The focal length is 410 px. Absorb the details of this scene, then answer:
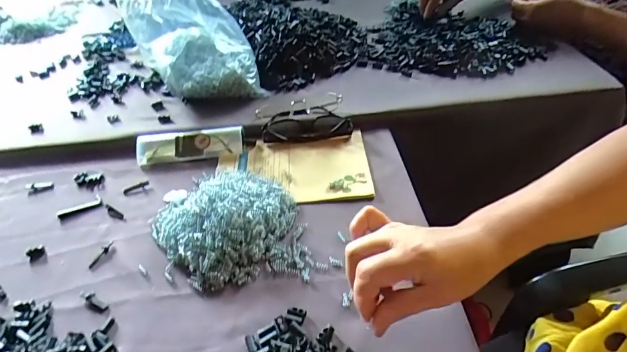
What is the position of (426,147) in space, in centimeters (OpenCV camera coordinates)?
(17.3, -4.3, 62.8)

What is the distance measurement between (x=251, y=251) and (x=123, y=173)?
273 millimetres

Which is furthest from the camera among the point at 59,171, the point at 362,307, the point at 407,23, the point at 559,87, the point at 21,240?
the point at 407,23

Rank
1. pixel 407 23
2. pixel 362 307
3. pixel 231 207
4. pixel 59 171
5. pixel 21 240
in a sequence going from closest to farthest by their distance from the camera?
pixel 362 307, pixel 231 207, pixel 21 240, pixel 59 171, pixel 407 23

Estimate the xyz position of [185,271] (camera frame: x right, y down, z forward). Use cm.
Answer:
(-14.0, 10.4, 44.8)

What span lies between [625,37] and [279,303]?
79.1 cm

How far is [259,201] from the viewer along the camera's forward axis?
478mm

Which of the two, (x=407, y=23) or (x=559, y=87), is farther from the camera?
(x=407, y=23)

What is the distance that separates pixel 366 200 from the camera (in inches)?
20.24

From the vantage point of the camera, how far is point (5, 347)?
39.0 centimetres

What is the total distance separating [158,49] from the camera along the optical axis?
2.384 feet

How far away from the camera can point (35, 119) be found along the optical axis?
0.685 meters

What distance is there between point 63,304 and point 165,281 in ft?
0.352

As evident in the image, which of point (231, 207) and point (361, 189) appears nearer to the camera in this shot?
point (231, 207)

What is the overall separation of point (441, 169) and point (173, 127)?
16.75 inches

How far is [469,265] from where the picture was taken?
338 mm

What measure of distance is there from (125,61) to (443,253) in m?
0.781

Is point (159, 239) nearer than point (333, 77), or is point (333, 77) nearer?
point (159, 239)

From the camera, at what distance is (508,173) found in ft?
2.198

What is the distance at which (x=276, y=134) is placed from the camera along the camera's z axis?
0.599m

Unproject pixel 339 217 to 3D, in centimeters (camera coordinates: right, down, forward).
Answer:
(3.1, 5.0, 48.8)

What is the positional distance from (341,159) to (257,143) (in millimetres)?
129

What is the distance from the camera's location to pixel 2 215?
54.5 centimetres
